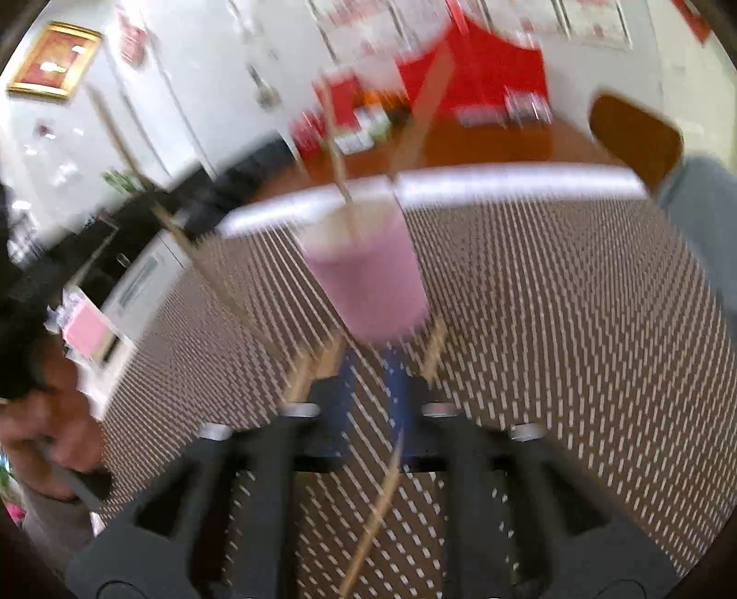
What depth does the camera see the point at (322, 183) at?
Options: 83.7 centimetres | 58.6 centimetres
58.6 centimetres

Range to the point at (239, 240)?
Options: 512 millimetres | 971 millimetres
512 millimetres

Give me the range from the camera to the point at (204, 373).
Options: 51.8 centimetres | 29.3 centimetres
29.3 centimetres

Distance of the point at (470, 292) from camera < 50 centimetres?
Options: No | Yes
Yes

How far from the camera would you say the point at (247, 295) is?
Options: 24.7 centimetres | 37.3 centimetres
37.3 centimetres

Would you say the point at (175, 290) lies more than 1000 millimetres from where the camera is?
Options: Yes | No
No

